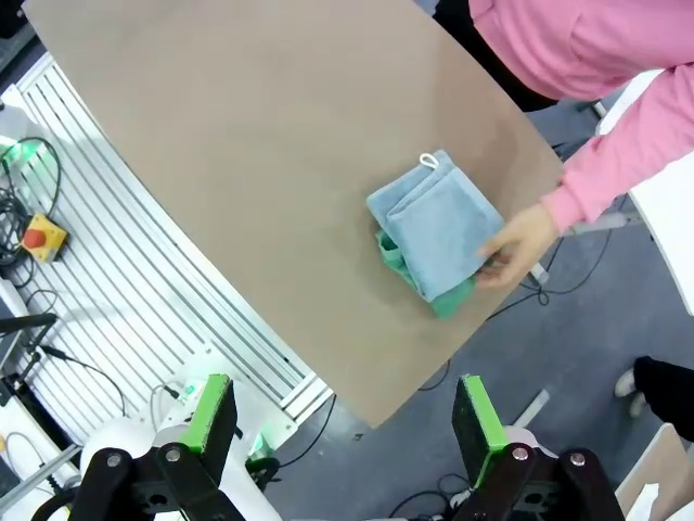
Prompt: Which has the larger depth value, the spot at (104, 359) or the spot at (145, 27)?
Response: the spot at (104, 359)

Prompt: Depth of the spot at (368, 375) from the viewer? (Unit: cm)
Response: approximately 61.0 cm

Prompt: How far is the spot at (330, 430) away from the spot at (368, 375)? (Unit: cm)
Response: approximately 100.2 cm

